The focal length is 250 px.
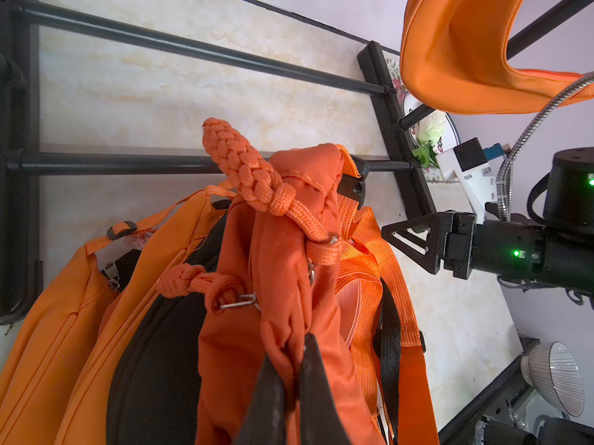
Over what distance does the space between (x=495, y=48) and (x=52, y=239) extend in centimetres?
45.0

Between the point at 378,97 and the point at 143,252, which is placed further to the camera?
the point at 378,97

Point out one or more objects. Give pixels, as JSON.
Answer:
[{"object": "rust-orange nylon bag", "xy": [286, 250]}]

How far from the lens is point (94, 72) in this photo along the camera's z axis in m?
0.27

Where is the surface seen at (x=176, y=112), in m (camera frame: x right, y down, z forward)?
(-0.154, -0.132, 0.306)

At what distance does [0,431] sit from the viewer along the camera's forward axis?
15.5 cm

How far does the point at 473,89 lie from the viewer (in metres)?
0.29

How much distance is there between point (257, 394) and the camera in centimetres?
6.8

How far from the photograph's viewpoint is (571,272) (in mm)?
243

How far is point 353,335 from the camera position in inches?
12.19

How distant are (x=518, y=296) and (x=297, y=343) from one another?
798 mm

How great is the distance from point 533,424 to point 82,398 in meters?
0.72

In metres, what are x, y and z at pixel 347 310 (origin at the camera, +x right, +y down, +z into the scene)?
(0.064, 0.105, 0.328)

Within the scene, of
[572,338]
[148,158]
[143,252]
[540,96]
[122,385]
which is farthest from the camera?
[572,338]

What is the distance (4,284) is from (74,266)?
4.3 cm

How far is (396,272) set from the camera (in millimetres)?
376

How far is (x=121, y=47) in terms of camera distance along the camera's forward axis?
28.9 cm

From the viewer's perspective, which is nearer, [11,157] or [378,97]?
[11,157]
